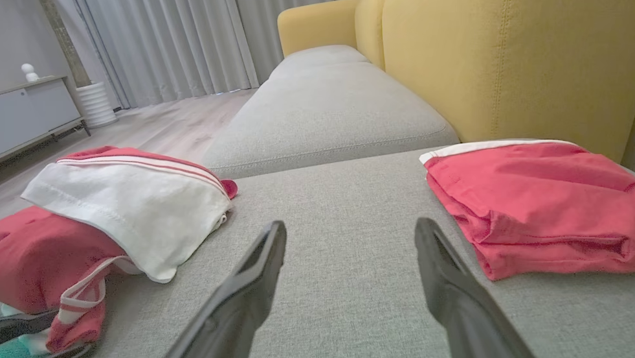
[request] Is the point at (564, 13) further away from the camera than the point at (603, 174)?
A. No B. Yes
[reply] B
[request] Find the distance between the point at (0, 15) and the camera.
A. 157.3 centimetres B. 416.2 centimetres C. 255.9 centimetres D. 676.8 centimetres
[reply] C
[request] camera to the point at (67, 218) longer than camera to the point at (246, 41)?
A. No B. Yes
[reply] A
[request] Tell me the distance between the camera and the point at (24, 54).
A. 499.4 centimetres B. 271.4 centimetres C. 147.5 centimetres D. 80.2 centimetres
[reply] B
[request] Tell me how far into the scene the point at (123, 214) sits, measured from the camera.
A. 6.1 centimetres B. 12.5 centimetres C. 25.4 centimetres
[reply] C
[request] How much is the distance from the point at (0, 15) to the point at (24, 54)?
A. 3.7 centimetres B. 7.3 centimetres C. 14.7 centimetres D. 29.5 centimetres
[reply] D
